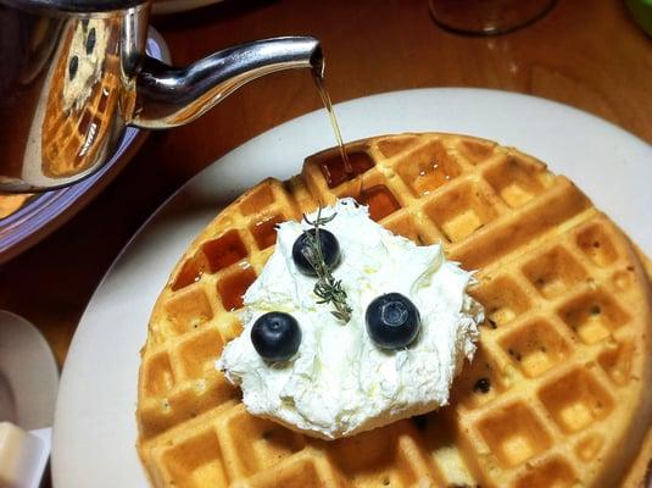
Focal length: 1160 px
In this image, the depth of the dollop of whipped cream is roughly 35.1 centimetres.
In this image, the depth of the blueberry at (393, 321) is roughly 34.1 centimetres.
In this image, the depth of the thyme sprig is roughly 35.8 centimetres.
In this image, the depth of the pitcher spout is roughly 40.1 centimetres.
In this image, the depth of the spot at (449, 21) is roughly 52.0 centimetres.
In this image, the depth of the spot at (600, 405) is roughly 35.5 centimetres.
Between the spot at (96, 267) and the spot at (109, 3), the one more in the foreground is the spot at (109, 3).
